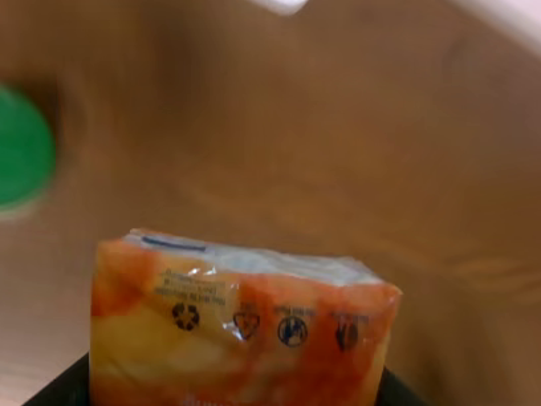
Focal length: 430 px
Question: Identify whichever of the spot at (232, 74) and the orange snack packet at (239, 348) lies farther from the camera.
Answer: The spot at (232, 74).

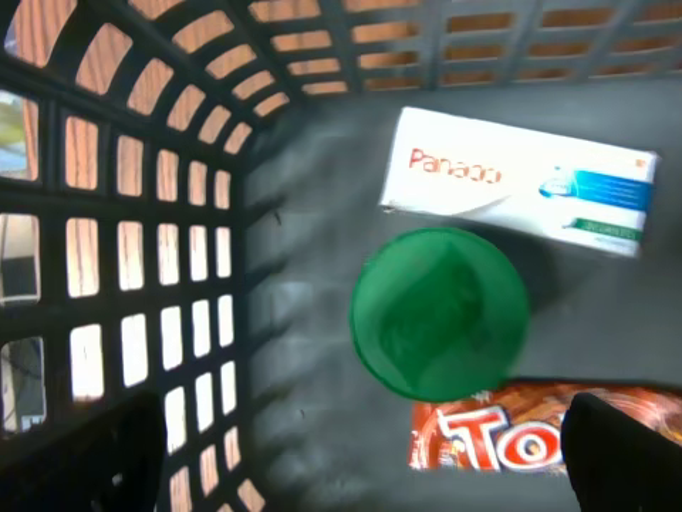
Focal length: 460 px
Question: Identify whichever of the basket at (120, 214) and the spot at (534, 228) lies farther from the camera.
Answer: The spot at (534, 228).

